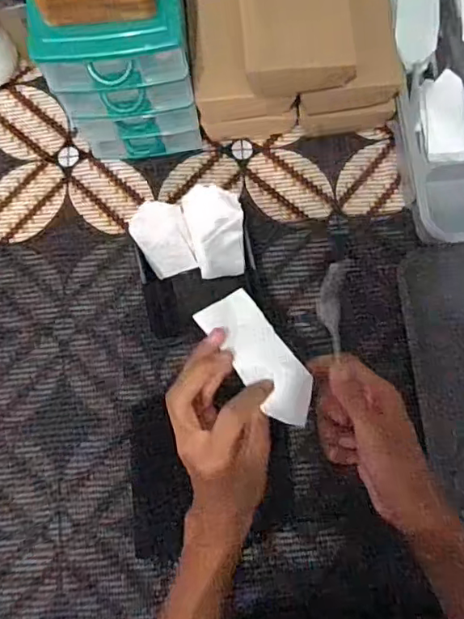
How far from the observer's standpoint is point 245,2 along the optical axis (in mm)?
566

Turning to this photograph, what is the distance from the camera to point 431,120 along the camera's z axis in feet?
2.081

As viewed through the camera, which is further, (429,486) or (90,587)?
(90,587)

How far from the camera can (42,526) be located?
0.596 m

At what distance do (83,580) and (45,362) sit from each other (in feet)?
0.747

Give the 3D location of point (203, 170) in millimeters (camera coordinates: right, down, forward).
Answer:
(-34, -167, 668)

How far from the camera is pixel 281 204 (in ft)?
2.163

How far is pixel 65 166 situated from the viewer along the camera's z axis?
2.213 ft

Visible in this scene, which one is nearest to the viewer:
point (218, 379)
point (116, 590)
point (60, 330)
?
point (218, 379)

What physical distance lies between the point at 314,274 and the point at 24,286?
33.2 cm

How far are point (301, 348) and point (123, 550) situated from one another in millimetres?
278

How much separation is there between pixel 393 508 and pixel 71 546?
34.6 cm

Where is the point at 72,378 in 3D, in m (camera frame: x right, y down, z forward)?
(-0.176, 0.075, 0.627)

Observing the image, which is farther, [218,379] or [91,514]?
[91,514]

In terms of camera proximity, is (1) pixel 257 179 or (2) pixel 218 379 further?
(1) pixel 257 179

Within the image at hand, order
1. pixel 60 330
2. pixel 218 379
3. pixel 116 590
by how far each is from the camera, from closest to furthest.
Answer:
pixel 218 379 < pixel 116 590 < pixel 60 330

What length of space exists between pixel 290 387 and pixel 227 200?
8.68 inches

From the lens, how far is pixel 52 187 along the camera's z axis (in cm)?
67.4

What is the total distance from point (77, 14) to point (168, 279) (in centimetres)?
28.5

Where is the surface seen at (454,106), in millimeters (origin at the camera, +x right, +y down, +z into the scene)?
(257, -234, 634)

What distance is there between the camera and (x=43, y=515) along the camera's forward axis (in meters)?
0.598

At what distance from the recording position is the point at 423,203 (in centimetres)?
59.6

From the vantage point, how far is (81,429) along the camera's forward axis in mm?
614
